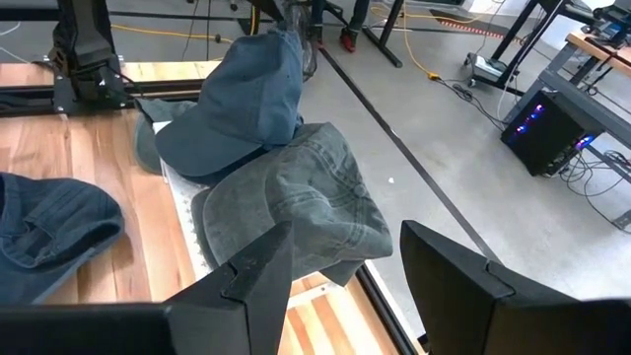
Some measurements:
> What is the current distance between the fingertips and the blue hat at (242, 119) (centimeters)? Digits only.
33.0
